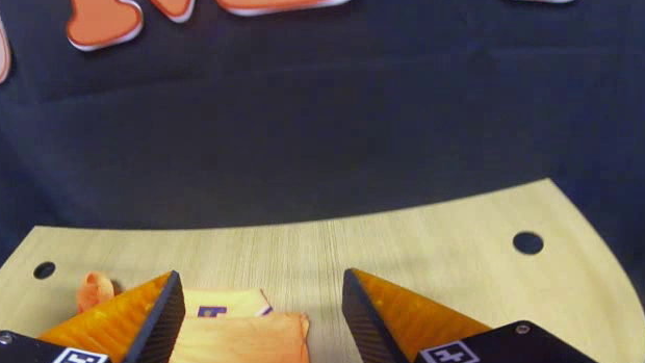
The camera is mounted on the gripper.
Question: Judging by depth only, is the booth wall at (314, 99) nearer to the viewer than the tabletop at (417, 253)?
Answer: yes

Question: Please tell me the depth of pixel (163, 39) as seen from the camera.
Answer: Close to 31.7cm.

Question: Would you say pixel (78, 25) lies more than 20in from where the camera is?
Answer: no

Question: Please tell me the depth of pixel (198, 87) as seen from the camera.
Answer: It's roughly 36.9cm from the lens.

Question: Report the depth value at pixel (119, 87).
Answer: Roughly 35.6cm from the viewpoint.

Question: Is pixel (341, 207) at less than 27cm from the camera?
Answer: no

